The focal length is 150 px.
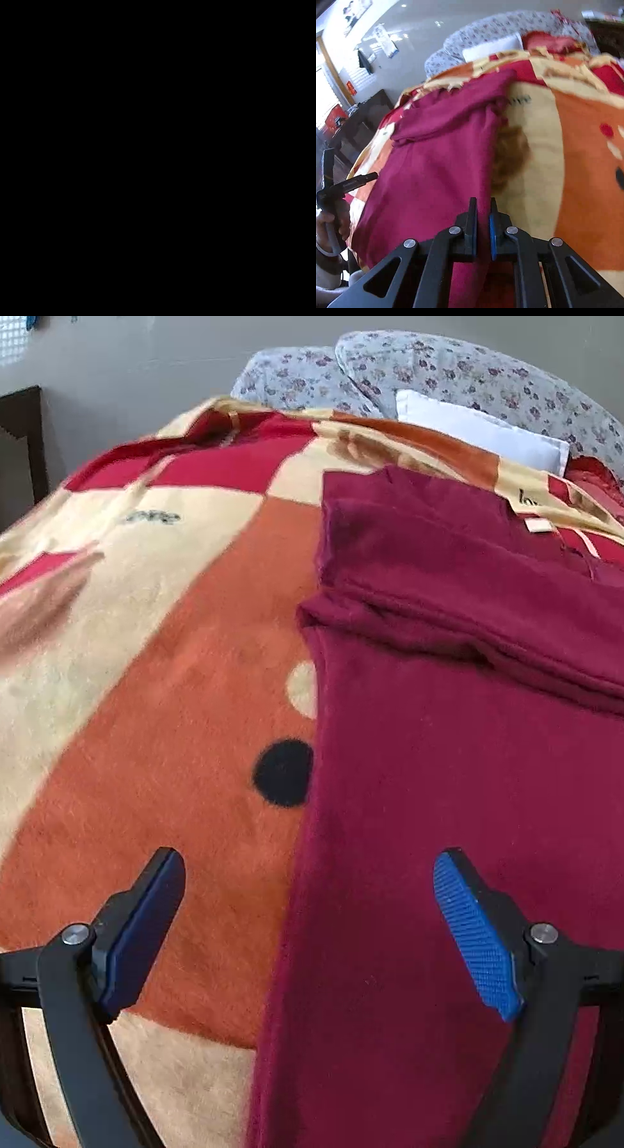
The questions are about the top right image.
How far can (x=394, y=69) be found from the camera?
137.9cm

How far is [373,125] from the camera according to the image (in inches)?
79.96

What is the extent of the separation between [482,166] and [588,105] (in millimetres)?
254

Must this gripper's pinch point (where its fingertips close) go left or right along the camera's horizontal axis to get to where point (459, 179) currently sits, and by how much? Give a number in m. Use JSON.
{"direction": "left", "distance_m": 0.026}

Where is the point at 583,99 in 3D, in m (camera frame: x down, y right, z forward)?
(-0.119, 0.230, 0.218)

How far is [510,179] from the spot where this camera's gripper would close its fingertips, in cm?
7.3

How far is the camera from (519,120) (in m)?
0.247

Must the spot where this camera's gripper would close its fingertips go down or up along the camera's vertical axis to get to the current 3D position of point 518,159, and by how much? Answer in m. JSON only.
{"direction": "up", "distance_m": 0.037}

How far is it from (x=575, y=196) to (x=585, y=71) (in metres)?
0.458

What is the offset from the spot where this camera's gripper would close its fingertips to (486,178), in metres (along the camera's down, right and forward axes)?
(-0.022, 0.005, 0.008)

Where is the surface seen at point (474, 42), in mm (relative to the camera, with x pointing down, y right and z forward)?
(-796, 15, 806)

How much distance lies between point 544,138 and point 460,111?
0.178 metres

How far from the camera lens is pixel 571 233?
0.359 ft

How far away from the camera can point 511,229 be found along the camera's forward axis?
0.074 m

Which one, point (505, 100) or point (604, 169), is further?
point (505, 100)

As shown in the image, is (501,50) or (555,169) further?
(501,50)

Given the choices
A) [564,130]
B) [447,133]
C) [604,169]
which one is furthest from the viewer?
[447,133]

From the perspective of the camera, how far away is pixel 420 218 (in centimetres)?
19.5

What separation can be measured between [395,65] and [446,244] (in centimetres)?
191.8

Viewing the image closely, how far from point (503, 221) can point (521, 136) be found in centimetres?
17.0

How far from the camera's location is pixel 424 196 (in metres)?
0.221

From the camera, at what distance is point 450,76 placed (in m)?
0.616

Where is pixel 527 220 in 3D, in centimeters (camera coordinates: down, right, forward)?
(7.4, 6.3, 14.1)

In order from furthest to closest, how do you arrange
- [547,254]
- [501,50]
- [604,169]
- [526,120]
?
1. [501,50]
2. [526,120]
3. [604,169]
4. [547,254]

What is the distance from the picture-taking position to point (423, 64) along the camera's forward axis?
4.213ft

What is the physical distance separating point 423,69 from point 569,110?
1.560 meters

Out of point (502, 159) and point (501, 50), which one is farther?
point (501, 50)
